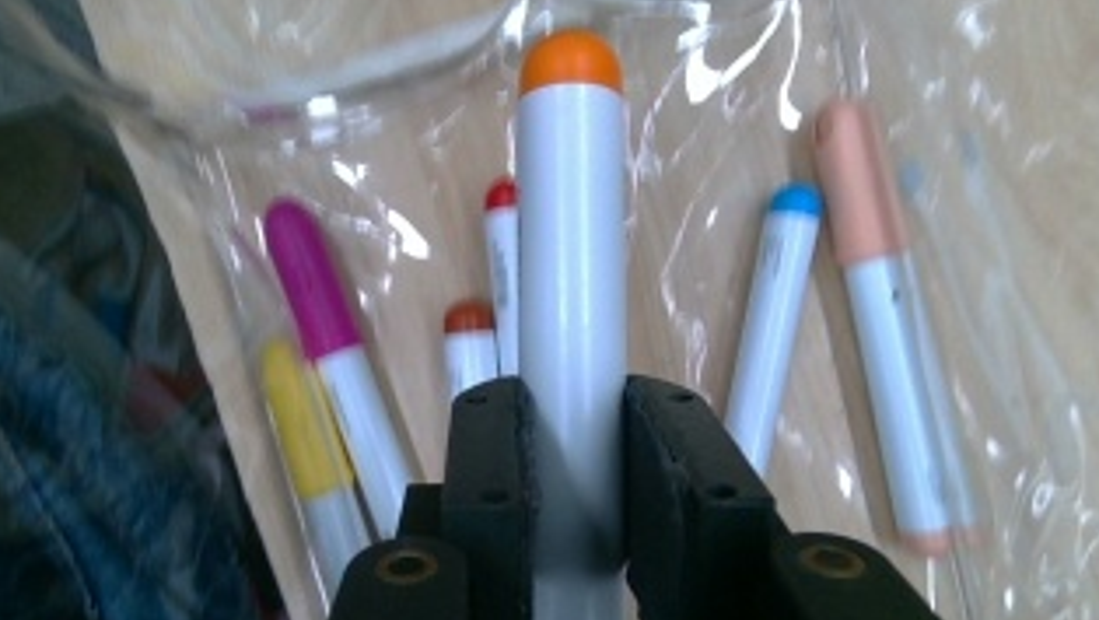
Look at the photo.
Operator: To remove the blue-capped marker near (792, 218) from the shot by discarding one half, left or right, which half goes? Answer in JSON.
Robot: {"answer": "right"}
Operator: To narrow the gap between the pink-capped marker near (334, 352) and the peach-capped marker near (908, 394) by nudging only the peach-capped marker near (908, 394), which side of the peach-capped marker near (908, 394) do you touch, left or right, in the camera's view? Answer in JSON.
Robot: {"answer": "right"}
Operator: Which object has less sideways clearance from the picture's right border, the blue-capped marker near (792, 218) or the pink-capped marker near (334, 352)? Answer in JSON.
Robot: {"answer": "the blue-capped marker"}
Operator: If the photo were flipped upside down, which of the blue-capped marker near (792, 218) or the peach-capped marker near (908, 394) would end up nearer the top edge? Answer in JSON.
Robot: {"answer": "the peach-capped marker"}
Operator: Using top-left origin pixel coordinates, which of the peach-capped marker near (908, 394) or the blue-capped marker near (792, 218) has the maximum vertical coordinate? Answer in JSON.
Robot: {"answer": "the peach-capped marker"}
